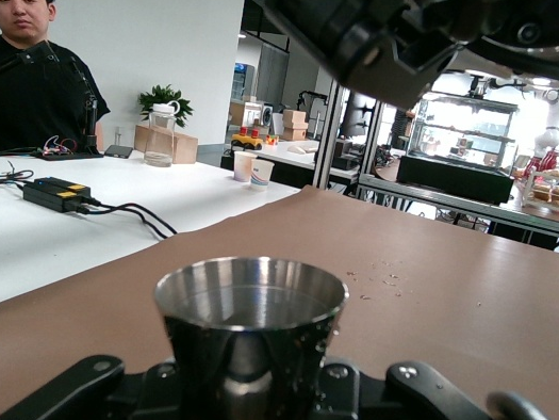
[INFO] the cup at (250, 310) range from camera: 0.137 m
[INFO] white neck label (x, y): not in view
